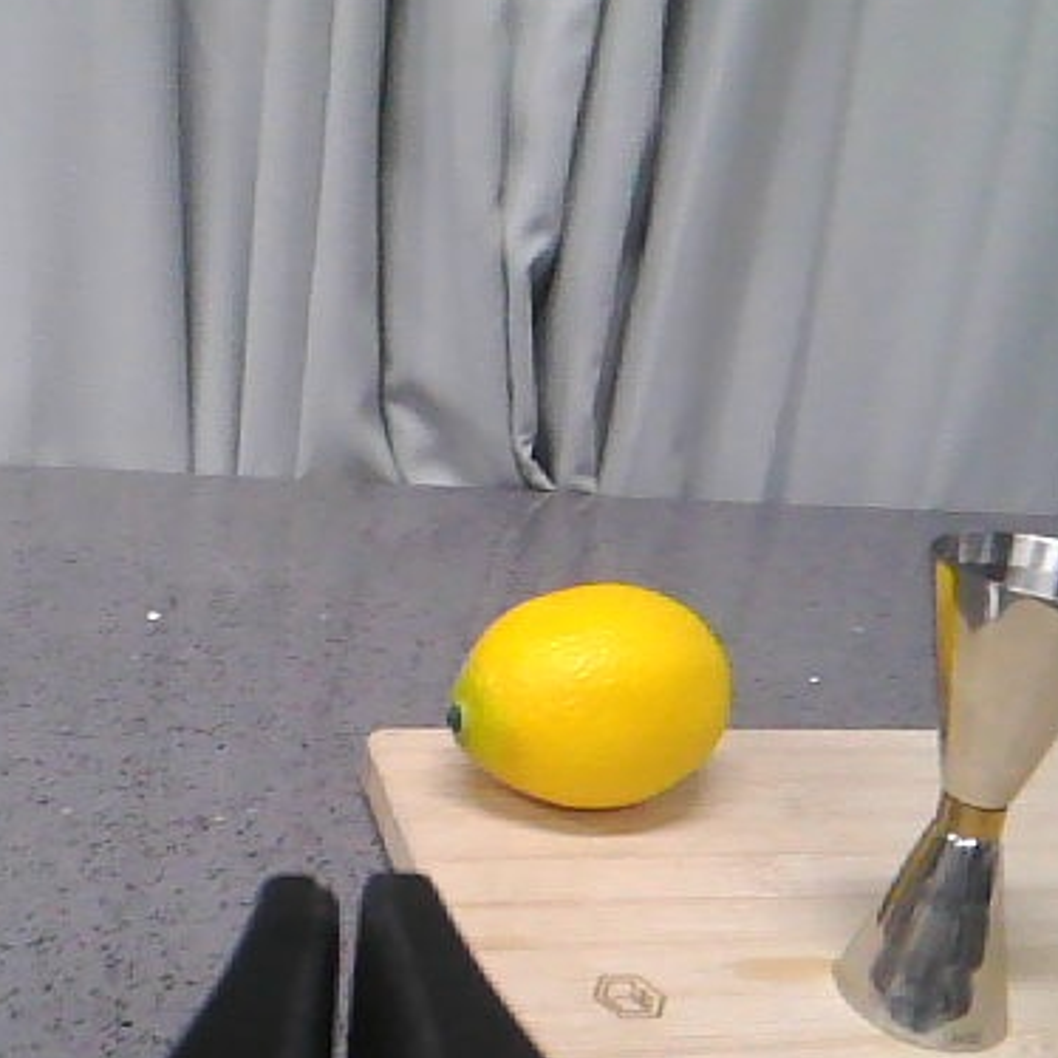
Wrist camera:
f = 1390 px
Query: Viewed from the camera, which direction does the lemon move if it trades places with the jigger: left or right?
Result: Right.
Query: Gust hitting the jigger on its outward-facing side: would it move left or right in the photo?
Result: Left.
